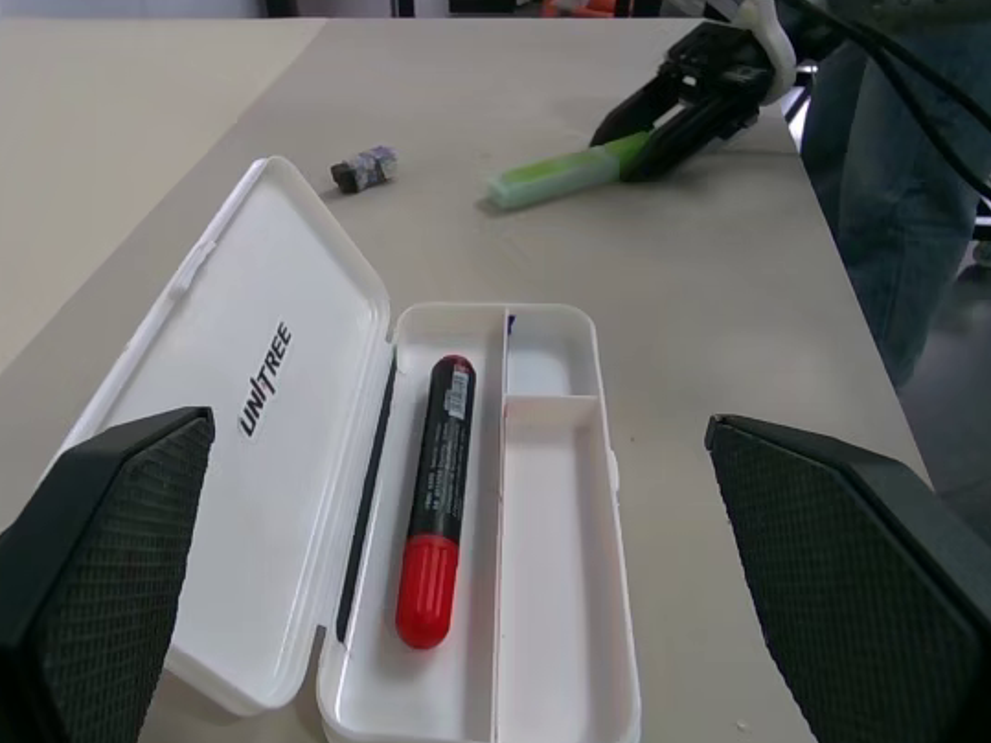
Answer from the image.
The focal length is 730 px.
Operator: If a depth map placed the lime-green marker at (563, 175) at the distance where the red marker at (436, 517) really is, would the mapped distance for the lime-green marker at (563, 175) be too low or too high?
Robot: Too low
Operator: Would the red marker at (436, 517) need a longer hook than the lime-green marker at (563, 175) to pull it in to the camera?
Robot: No
